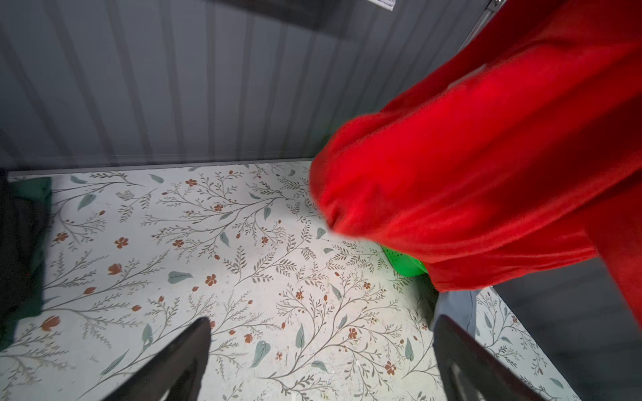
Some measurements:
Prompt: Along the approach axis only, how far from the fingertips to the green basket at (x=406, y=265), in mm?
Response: Approximately 279 millimetres

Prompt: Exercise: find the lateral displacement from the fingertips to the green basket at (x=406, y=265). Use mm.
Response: Right 172 millimetres

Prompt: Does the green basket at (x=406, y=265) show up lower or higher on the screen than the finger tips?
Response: Higher

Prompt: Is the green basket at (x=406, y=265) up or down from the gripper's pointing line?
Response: Down

